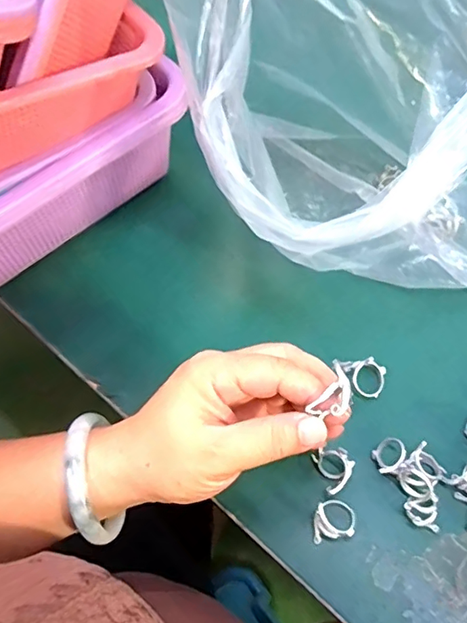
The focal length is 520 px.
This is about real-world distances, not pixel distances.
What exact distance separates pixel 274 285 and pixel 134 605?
0.814 feet

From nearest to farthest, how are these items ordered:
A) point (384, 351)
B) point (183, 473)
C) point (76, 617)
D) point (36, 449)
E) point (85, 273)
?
point (76, 617)
point (183, 473)
point (36, 449)
point (384, 351)
point (85, 273)

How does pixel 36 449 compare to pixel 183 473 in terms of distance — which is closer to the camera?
pixel 183 473

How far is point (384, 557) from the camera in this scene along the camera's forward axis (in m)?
0.303

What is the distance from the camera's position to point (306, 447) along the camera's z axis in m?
0.242

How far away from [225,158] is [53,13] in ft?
0.425

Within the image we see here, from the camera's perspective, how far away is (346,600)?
0.967 feet

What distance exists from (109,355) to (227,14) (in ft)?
0.789

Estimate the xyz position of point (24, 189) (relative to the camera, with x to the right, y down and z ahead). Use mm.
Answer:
(-135, -79, 364)

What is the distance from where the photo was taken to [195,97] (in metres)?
0.335

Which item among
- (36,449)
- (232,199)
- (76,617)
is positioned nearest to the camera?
(76,617)

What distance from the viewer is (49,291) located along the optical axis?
17.22 inches

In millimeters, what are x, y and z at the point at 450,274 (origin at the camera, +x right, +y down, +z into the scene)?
(175, -30, 400)

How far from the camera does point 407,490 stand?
0.315 m

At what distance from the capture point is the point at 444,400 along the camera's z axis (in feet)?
1.147

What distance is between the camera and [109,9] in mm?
371

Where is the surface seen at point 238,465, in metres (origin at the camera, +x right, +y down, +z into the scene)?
(0.003, 0.073, 0.241)

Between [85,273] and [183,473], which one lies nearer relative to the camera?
[183,473]

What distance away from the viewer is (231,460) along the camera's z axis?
0.786ft

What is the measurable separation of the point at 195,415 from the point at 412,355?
19.9cm

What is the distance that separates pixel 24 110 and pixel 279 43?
0.606ft

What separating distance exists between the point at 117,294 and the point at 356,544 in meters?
0.257
